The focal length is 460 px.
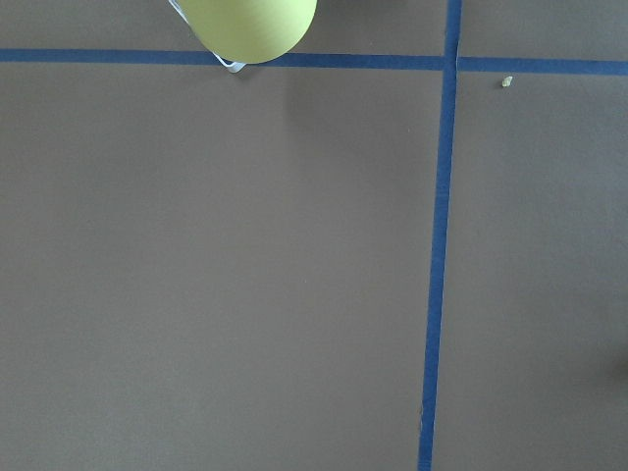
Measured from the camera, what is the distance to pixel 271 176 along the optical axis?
33.6 centimetres

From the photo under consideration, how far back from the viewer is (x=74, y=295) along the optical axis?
353 mm

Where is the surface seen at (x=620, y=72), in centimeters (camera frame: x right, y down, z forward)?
(21.1, -11.5, 31.2)

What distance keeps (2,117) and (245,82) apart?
0.628 ft

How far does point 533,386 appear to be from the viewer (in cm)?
33.0

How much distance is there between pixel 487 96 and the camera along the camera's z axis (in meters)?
0.320

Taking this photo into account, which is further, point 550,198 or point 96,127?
point 96,127

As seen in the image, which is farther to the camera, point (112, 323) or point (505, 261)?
point (112, 323)

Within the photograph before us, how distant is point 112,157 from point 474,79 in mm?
270

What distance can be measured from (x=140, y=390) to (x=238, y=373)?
0.079 meters

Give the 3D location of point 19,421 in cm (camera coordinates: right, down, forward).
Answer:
(-23.6, 14.7, 36.3)

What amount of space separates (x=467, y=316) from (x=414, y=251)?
0.199 feet

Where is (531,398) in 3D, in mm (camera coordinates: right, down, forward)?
(157, 117, 331)

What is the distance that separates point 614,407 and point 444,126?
237 mm

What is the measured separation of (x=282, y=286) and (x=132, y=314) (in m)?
0.118

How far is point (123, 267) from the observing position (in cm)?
34.9

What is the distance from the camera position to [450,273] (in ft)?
1.082

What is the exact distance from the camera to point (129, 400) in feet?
1.165

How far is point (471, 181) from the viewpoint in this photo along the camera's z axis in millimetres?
325

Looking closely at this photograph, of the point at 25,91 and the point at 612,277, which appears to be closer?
the point at 612,277

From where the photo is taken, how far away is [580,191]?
0.319m
